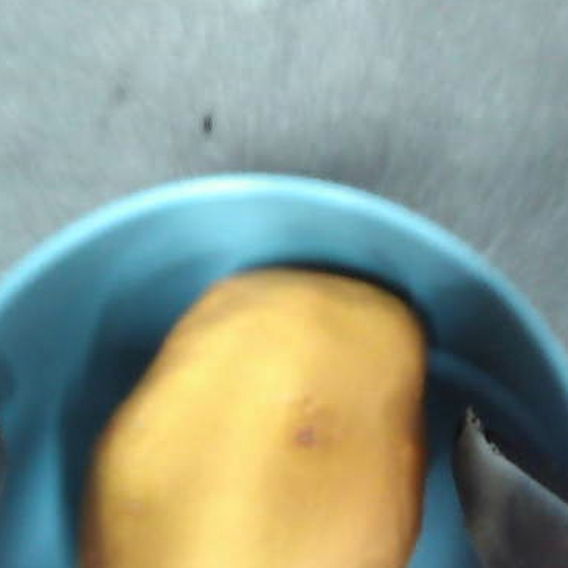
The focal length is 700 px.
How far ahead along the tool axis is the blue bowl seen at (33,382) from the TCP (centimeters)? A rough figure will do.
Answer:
Around 1 centimetre forward.
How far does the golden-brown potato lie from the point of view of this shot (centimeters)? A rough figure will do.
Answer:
The camera is 12 centimetres from the golden-brown potato.
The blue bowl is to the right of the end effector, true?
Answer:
no
